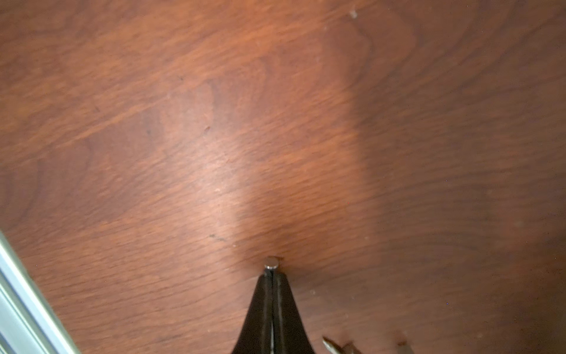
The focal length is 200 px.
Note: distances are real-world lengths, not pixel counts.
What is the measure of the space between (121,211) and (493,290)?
0.572 feet

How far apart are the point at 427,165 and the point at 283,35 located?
71 mm

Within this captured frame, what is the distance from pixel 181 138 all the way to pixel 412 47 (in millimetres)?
91

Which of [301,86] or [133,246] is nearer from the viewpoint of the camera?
[301,86]

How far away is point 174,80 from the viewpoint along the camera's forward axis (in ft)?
0.248

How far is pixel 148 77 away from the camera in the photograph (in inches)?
2.99

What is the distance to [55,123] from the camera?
83 mm

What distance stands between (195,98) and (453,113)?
0.318 feet

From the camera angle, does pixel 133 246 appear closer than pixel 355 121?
No

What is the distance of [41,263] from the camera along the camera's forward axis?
0.104 metres

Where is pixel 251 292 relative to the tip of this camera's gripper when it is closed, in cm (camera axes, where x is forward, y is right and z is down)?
(0.4, -1.3, 0.4)

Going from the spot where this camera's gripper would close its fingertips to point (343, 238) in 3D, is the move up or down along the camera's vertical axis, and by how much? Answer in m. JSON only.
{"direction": "up", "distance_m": 0.024}

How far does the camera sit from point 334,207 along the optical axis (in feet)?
0.278

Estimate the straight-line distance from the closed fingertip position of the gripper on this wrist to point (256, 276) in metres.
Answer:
0.011

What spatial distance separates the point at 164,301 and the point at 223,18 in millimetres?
125

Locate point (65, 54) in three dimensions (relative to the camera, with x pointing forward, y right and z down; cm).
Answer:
(7.6, -8.0, -4.3)

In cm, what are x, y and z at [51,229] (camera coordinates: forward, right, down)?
(9.7, -11.0, 2.5)

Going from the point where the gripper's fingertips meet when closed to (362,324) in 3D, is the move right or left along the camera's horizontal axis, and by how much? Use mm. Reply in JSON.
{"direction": "right", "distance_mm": 43}

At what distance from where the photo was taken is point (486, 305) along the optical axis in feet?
0.305

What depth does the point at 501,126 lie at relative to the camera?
0.240 feet

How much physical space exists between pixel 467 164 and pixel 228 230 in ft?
0.332

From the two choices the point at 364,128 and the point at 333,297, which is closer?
the point at 364,128

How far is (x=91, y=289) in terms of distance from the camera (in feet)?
0.348

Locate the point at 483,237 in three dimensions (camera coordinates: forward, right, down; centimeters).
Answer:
(8.4, 8.9, 2.5)

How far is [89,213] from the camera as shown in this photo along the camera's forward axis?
9.4 centimetres
